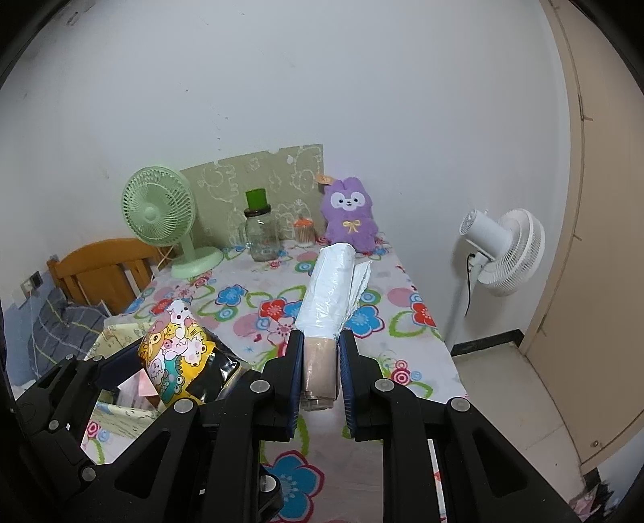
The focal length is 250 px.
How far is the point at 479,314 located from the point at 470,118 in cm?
85.6

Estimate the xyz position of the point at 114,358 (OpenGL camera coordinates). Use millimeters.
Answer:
(-125, -51, -106)

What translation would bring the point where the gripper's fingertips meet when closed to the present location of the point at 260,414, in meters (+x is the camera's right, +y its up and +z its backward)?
(-0.020, -0.008, 0.060)

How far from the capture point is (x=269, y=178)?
0.69m

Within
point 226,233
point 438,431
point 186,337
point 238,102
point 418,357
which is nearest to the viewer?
point 438,431

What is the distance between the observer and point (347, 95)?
0.56 meters

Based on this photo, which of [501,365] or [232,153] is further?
[501,365]

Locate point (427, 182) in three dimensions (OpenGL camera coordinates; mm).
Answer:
(338, 295, -689)

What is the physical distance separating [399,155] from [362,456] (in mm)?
730

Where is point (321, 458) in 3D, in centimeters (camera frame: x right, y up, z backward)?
(0.2, -20.4, -22.2)

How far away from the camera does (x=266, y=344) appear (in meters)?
0.39

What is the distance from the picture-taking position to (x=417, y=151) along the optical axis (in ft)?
2.10

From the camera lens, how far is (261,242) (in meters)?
0.63

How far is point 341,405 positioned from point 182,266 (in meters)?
0.59

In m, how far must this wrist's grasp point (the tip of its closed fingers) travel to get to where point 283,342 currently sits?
0.28

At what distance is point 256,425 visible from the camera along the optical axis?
0.07m

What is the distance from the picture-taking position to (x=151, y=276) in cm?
82.0

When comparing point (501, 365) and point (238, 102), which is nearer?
point (238, 102)

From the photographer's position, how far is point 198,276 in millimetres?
629

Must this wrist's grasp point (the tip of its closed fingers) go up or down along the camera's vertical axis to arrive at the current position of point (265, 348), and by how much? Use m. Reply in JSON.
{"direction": "down", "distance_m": 0.081}

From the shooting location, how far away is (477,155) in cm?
63.1

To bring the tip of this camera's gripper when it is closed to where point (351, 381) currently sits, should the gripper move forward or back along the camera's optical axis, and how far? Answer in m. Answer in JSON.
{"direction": "back", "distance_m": 0.047}

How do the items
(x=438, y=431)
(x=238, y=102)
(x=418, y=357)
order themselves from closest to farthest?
(x=438, y=431)
(x=418, y=357)
(x=238, y=102)

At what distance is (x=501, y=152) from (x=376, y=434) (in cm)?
95.4

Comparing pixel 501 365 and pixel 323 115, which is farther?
pixel 501 365

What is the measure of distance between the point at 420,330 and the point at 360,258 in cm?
28.1

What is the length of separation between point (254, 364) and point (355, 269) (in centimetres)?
28.1
